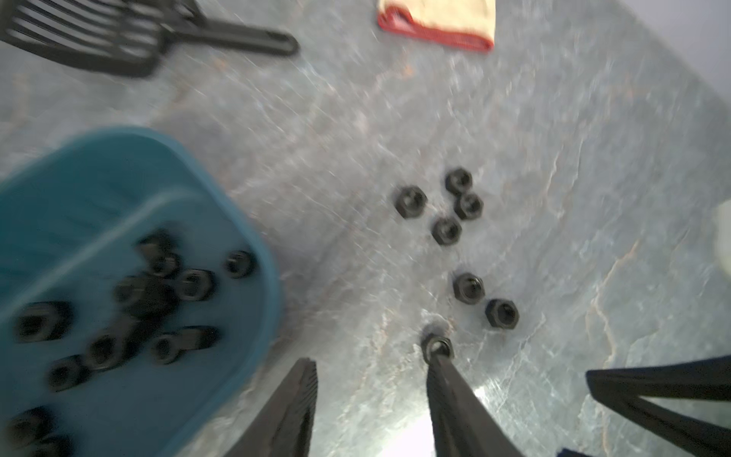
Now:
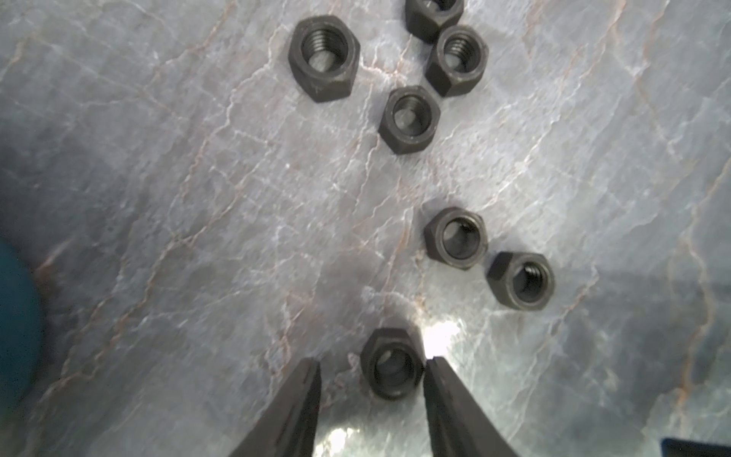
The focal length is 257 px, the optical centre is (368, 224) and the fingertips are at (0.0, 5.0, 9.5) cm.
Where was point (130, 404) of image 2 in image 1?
[307, 355]
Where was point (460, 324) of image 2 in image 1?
[471, 336]
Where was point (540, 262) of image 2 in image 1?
[511, 304]
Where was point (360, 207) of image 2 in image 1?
[422, 269]
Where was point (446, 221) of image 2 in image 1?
[464, 280]
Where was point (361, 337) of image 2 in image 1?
[420, 335]
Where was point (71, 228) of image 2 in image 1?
[292, 265]
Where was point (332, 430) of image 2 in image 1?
[403, 385]
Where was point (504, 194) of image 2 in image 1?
[493, 270]
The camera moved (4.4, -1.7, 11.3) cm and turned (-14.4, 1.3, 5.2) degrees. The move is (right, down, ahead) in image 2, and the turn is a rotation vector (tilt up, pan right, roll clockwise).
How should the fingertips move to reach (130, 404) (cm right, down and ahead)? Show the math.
Same point in image 1: (307, 355)
Lens distortion: small
With the camera's turn undone = (307, 355) rotated by (14.4, -1.3, -5.2) degrees = (315, 287)
Parallax in x = 315 - 130 = 185 px
Pixels from centre = 315 - 368 = -53 px
Depth = (focal length × move right - pixels from centre × move ahead) / parallax = (257 × 4.4 - (-53) × 11.3) / 185 = (1130.8 - (-598.9)) / 185 = 1729.7 / 185 = 9.3 cm
Right of the camera ≈ -8.7 cm
Down from the camera ≈ 6.1 cm
From the fingertips = (right, down, depth) - fingertips = (-8.7, 6.1, 9.3) - (0.0, 5.0, 9.5) = (-8.7, 1.1, -0.2) cm
Between the fingers? no
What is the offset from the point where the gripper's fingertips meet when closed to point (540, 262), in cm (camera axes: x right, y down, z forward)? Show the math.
Same point in image 1: (511, 304)
Lens distortion: small
With the camera's turn undone = (511, 304) rotated by (14.4, -1.3, -5.2) degrees = (502, 224)
Parallax in x = 502 - 540 = -38 px
Pixels from centre = 502 - 368 = 134 px
Depth = (focal length × move right - pixels from centre × move ahead) / parallax = (257 × 4.4 - 134 × 11.3) / (-38) = (1130.8 - 1514.2) / (-38) = -383.4 / (-38) = 10.1 cm
Right of the camera = (x - centre x) × depth / focal length = (540 - 368) × 10.1 / 257 = 6.8 cm
Down from the camera = (y - centre y) × depth / focal length = (262 - 224) × 10.1 / 257 = 1.5 cm
From the fingertips = (right, down, depth) - fingertips = (6.8, 1.5, 10.1) - (0.0, 5.0, 9.5) = (6.8, -3.5, 0.6) cm
Between the fingers? no
